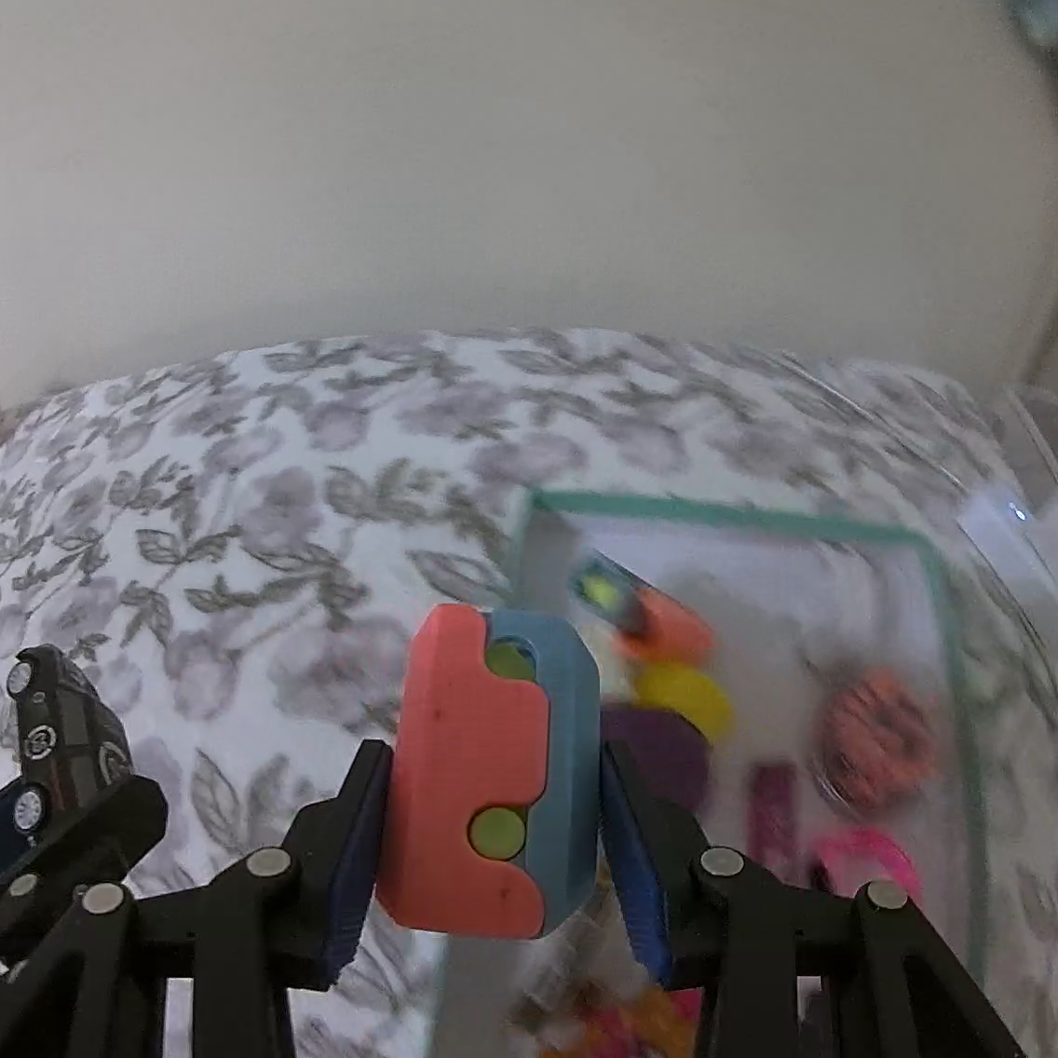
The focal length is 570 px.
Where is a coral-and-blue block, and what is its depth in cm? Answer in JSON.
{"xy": [492, 778], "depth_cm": 10.3}
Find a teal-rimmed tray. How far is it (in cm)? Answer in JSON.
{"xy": [737, 520], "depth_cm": 28.0}
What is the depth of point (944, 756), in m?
0.21
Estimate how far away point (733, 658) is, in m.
0.26
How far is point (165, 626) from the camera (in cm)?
30.8
